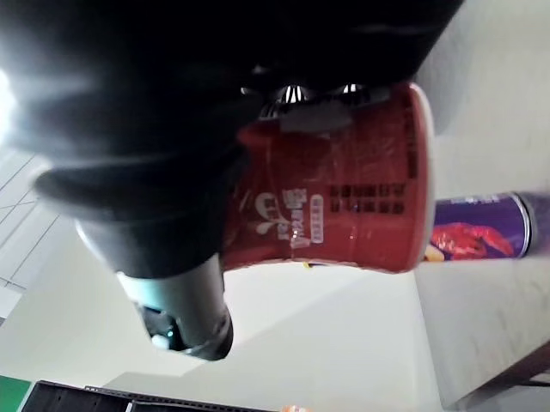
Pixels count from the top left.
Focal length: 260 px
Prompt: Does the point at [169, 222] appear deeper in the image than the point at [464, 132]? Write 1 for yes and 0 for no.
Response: 0

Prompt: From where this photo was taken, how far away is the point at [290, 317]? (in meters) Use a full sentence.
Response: From where the picture was taken, the point at [290, 317] is about 0.759 m away.

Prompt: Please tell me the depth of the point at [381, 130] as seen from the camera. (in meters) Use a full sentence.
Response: The distance from the camera to the point at [381, 130] is 0.077 m.

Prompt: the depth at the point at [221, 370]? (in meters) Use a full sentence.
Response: The distance between the camera and the point at [221, 370] comes out to 0.729 m.

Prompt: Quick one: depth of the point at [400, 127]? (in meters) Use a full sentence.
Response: From the lens, the point at [400, 127] is about 0.076 m away.

